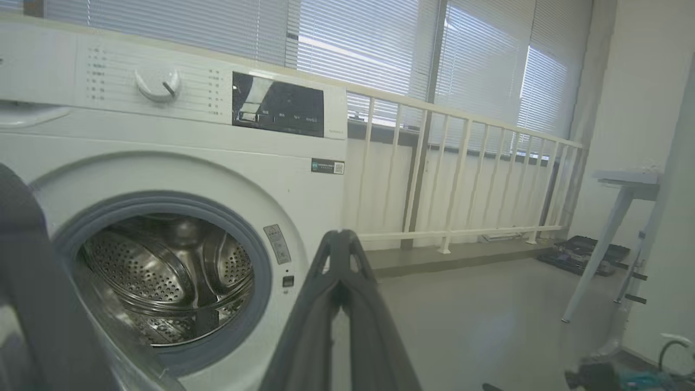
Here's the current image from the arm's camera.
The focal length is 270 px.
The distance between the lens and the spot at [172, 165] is 0.37 m.
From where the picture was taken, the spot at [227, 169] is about 0.40 m away.
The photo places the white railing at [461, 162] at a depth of 1.48 m.
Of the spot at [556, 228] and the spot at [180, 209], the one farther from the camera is the spot at [556, 228].
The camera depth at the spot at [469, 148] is 1.49 m.
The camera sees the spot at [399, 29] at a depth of 1.30 m.
